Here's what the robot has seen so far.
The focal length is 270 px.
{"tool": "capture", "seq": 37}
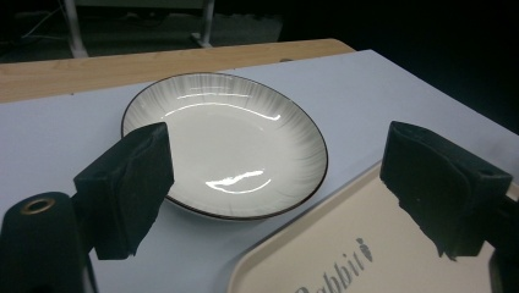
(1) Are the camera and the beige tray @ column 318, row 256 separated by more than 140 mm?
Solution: yes
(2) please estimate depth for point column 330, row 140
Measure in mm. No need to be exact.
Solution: 316 mm
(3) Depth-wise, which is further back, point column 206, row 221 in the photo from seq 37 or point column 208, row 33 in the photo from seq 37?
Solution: point column 208, row 33 in the photo from seq 37
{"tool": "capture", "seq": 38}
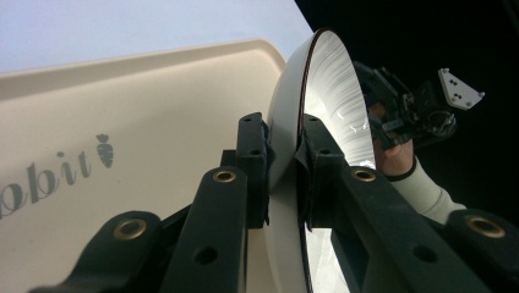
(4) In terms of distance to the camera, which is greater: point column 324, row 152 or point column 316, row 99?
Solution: point column 316, row 99
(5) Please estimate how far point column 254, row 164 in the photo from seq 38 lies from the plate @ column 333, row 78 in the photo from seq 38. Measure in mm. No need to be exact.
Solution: 135 mm
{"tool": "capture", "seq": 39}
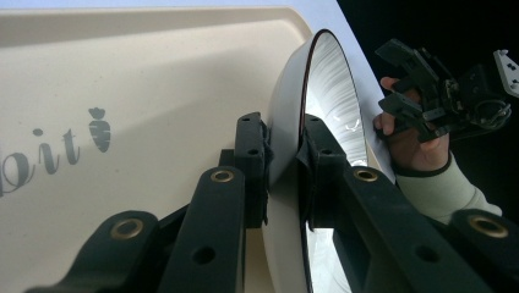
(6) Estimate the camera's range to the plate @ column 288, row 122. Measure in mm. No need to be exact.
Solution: 102 mm
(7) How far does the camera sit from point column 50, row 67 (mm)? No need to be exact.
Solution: 108 mm
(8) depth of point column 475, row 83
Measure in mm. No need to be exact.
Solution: 293 mm
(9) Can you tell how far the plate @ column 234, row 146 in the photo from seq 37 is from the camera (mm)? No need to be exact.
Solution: 263 mm
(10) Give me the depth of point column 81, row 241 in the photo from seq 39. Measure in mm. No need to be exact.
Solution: 98 mm
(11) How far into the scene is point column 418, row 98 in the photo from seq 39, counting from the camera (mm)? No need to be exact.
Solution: 333 mm
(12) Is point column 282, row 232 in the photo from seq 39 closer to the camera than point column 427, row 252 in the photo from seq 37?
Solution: yes
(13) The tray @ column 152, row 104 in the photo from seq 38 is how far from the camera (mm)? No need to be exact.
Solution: 185 mm
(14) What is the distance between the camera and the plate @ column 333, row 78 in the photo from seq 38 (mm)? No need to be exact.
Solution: 194 mm
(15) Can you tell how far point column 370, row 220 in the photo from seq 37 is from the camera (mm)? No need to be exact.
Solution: 240 mm
